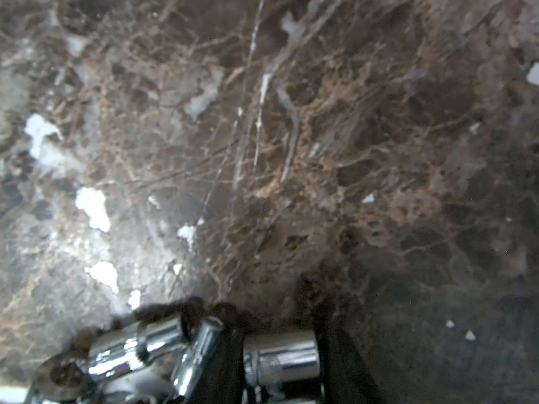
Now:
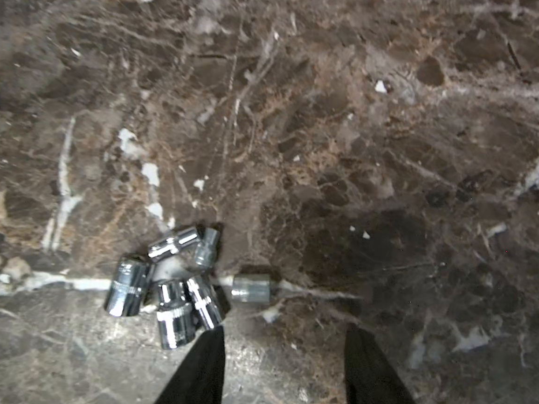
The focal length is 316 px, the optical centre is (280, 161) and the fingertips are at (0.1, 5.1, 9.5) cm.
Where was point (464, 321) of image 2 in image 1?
out of view
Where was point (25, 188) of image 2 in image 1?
out of view
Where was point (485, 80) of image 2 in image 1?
out of view
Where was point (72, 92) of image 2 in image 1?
out of view
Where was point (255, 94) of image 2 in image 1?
[300, 66]
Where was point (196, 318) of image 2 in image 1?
out of view
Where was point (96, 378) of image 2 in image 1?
out of view
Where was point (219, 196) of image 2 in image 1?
[223, 258]
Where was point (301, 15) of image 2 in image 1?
out of view
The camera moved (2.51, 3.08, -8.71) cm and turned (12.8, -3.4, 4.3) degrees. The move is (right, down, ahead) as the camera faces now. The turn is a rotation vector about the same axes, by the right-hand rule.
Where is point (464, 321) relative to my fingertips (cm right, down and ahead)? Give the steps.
Same point in image 1: out of view, so can't triangulate
Depth: about 16.5 cm
Right of the camera: about 9.6 cm
Down from the camera: about 7.8 cm
Offset = (right, down, depth) - fingertips = (9.6, 7.8, 16.5) - (0.1, 5.1, 9.5) = (9.5, 2.7, 7.0) cm
Between the fingers? no
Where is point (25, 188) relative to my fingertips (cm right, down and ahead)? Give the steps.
Same point in image 1: out of view, so can't triangulate
Depth: about 17.8 cm
Right of the camera = (x - centre x) * depth / focal length = (25 - 280) * 17.8 / 316 = -14.4 cm
Down from the camera = (y - centre y) * depth / focal length = (188 - 161) * 17.8 / 316 = 1.5 cm
Offset = (right, down, depth) - fingertips = (-14.4, 1.5, 17.8) - (0.1, 5.1, 9.5) = (-14.5, -3.6, 8.3) cm
Between the fingers? no
